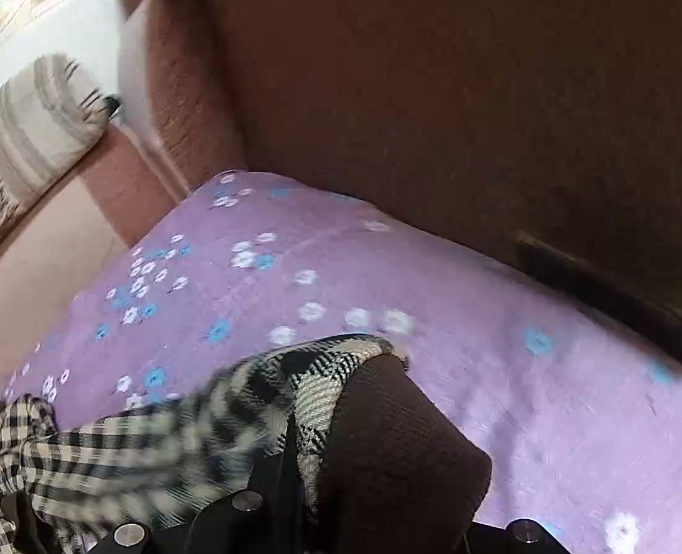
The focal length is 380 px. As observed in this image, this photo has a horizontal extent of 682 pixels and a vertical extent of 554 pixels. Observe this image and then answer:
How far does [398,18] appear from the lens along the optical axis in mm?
269

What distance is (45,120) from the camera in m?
0.48

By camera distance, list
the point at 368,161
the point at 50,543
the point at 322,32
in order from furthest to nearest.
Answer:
the point at 368,161
the point at 322,32
the point at 50,543

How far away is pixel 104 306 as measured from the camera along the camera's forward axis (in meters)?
0.49

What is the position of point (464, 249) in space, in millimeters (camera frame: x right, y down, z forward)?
(109, -27, 328)

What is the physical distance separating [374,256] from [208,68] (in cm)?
45.6

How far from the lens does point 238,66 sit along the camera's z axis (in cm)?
51.9

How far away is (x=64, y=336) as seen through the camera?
19.15 inches

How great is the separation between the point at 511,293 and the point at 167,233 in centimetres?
52.4

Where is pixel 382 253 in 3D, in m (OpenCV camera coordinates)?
(0.039, -0.022, 0.353)

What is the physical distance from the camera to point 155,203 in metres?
0.59

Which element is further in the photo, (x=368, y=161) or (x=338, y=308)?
(x=368, y=161)

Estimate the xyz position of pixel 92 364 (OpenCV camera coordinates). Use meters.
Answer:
(-0.313, 0.101, 0.398)

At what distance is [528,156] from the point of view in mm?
253

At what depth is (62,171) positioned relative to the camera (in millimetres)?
480

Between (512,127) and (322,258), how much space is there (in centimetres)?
21.7

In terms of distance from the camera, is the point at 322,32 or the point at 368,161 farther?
the point at 368,161

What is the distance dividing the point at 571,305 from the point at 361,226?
22.8 cm

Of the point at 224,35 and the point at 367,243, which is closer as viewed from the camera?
the point at 367,243

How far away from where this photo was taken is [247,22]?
434 millimetres

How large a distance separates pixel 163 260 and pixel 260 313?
253mm

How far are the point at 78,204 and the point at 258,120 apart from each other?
328 millimetres

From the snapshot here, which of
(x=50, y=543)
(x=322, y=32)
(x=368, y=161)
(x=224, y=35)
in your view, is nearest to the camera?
(x=50, y=543)
